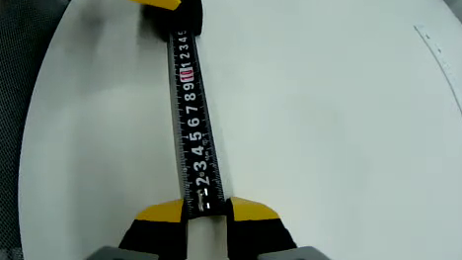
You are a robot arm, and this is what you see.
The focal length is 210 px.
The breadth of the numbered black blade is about 0.023 m.
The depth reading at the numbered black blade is 0.111 m.
